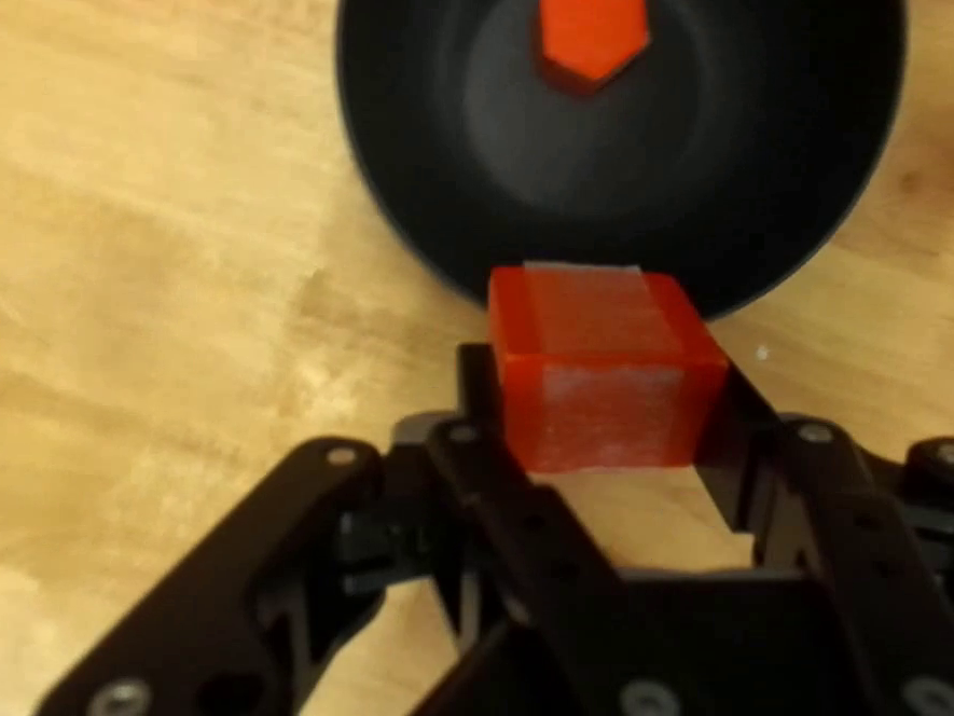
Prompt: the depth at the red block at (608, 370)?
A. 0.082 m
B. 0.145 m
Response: B.

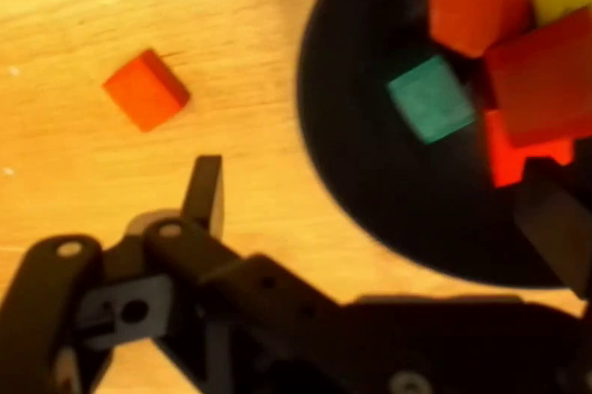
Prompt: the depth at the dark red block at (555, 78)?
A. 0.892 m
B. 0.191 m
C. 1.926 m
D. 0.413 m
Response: B.

